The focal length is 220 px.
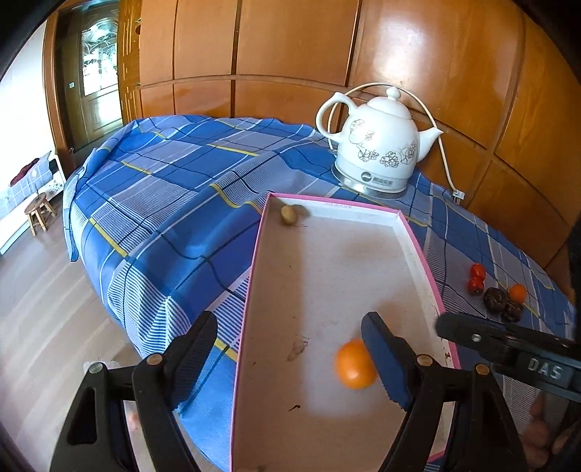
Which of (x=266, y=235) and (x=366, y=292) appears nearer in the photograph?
(x=366, y=292)

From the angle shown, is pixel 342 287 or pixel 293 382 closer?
pixel 293 382

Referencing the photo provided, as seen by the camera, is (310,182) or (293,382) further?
(310,182)

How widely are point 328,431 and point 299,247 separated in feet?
0.636

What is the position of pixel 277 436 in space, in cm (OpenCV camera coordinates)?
(-0.8, 13.5, 12.2)

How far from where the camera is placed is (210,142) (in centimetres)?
47.7

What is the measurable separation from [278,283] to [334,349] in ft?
0.277

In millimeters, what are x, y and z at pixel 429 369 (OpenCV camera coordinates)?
(53, 44, 63)

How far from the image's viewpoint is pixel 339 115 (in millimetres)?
488

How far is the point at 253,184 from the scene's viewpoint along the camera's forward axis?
343 millimetres

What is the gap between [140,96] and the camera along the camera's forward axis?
797 mm

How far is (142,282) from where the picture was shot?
19.0 centimetres

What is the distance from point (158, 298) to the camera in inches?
7.56

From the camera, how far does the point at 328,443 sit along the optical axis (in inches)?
4.75

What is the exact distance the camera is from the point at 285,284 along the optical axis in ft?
0.720

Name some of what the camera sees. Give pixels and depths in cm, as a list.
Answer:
- small brown fruit (288,214): 26.7 cm
- pink-rimmed white tray (363,266): 24.6 cm
- white kettle (377,145): 30.4 cm
- orange (354,365): 14.9 cm

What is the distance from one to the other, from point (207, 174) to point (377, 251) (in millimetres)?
310

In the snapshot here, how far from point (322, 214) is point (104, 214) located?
1.162 ft
